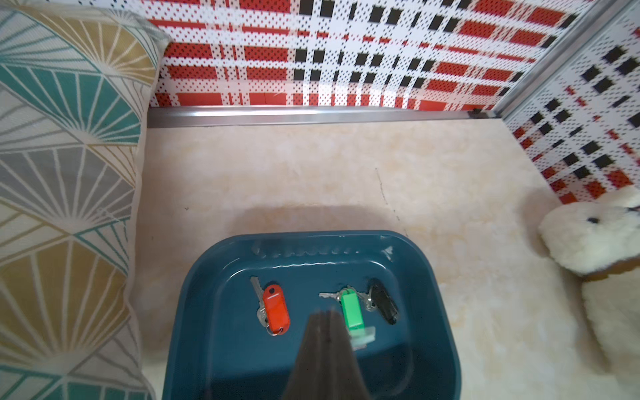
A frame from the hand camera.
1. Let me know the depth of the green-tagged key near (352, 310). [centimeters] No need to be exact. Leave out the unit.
27
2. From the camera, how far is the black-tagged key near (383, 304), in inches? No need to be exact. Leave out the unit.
11
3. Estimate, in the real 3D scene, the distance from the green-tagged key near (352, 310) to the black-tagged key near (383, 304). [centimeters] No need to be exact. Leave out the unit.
4
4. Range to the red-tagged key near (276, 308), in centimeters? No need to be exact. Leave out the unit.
25
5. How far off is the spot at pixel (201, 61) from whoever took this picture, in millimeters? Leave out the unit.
348
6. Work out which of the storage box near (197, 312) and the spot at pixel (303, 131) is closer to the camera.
storage box near (197, 312)
